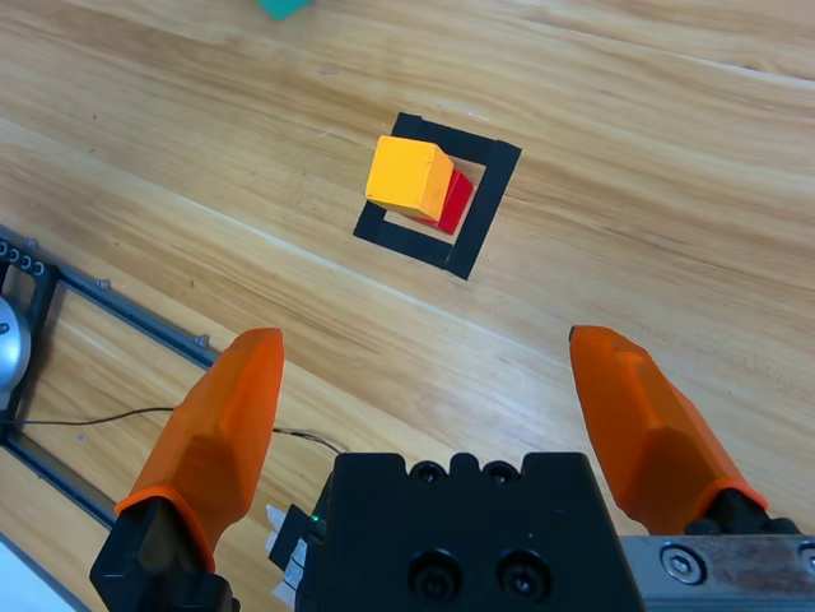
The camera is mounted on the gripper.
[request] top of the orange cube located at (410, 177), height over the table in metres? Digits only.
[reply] 0.081
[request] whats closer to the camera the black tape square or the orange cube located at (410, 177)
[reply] orange cube
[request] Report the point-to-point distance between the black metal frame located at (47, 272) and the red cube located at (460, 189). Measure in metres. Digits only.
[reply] 0.423
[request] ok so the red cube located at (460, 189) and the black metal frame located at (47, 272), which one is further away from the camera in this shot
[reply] black metal frame
